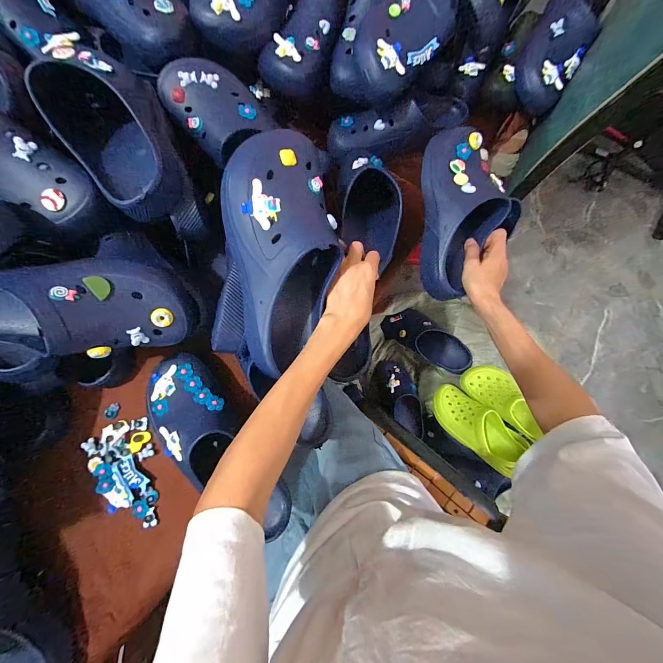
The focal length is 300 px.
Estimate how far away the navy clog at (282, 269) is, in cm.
36.5
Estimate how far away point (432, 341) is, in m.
0.912
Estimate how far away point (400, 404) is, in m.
0.906
